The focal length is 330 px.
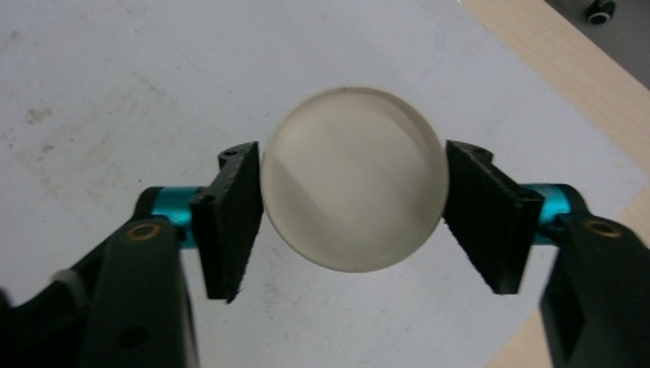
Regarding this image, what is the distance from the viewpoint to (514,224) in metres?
0.076

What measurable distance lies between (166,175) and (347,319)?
0.190m

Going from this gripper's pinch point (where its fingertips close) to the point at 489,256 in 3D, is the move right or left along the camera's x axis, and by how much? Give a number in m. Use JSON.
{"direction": "right", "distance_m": 0.034}

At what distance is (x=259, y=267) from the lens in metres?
0.269

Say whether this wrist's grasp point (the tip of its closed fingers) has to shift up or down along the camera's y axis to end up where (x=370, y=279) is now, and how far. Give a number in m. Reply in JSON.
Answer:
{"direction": "down", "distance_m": 0.071}

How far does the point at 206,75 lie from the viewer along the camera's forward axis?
287 millimetres

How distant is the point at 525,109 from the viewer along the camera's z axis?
28.3 cm

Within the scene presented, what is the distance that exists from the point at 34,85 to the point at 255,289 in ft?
0.851

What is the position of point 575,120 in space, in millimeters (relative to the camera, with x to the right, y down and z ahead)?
(214, -54, 282)

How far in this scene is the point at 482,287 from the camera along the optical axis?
10.51 inches

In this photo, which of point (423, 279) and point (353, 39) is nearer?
point (423, 279)

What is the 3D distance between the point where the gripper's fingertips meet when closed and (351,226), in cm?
1.5

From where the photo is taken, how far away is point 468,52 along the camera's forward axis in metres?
0.288

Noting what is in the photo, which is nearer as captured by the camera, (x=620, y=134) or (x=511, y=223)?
(x=511, y=223)

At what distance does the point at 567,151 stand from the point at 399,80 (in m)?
0.154

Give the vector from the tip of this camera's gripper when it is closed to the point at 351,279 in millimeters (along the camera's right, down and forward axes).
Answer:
(13, 71, 156)

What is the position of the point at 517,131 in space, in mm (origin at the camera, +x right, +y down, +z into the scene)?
(163, -44, 281)

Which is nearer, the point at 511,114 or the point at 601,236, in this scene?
the point at 601,236

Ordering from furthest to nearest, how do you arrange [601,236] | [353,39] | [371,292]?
1. [353,39]
2. [371,292]
3. [601,236]

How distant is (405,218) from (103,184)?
10.81 inches

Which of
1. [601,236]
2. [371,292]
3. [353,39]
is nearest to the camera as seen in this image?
[601,236]

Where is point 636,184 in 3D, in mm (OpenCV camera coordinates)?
(260, 1, 276)

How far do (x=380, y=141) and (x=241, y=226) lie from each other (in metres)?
0.047

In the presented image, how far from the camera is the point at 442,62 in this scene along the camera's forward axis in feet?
0.943

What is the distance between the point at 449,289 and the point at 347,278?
0.083 metres

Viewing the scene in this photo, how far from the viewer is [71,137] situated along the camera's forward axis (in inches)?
11.07

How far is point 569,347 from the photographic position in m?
0.063
